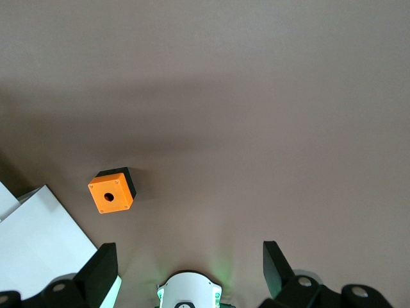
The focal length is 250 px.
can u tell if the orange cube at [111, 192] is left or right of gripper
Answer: left
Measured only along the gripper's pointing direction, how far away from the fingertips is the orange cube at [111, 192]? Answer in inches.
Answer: 14
